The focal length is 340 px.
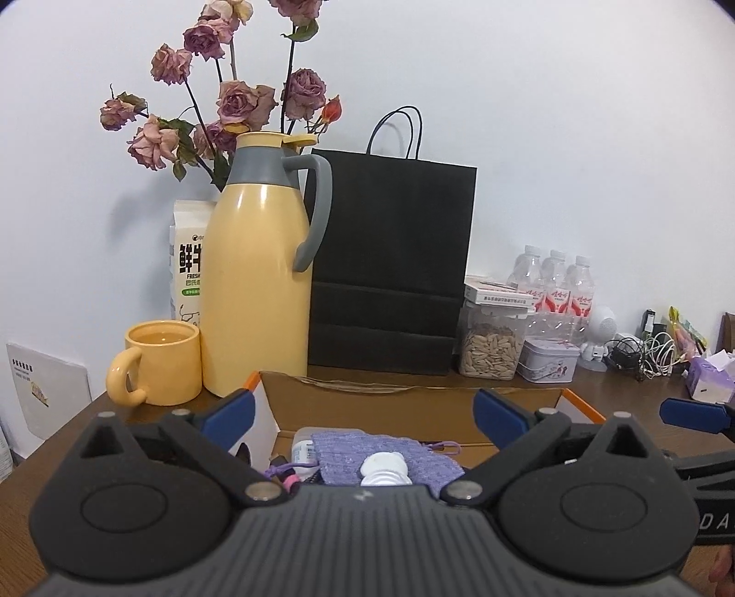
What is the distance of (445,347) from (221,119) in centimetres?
45.8

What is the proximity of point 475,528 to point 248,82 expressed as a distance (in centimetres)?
71.1

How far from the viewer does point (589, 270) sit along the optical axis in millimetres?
597

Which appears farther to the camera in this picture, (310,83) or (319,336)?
(319,336)

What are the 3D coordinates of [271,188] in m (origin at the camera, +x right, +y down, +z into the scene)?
(-0.104, -0.130, 0.355)

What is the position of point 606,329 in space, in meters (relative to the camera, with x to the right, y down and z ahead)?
(0.502, 0.049, 0.588)

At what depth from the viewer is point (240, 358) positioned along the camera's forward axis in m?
0.368

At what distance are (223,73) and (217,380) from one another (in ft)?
1.869

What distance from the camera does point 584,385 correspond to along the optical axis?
1.698ft

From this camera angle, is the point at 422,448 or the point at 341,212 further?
the point at 341,212

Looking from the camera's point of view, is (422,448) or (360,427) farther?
(360,427)

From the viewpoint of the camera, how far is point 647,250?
62.3 centimetres

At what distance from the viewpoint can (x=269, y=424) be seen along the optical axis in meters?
0.301

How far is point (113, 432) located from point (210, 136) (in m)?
0.419

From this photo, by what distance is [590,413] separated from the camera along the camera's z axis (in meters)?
0.275

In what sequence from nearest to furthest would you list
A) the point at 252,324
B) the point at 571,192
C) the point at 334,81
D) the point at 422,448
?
the point at 422,448 < the point at 252,324 < the point at 334,81 < the point at 571,192

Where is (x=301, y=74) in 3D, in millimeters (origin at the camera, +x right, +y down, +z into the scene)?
(-85, -306, 372)

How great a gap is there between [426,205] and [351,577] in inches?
19.48

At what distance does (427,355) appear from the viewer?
526mm

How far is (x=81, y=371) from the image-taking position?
2.090 feet

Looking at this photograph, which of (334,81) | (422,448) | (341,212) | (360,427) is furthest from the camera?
(334,81)

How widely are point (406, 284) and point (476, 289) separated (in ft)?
0.342

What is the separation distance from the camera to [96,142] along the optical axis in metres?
0.528
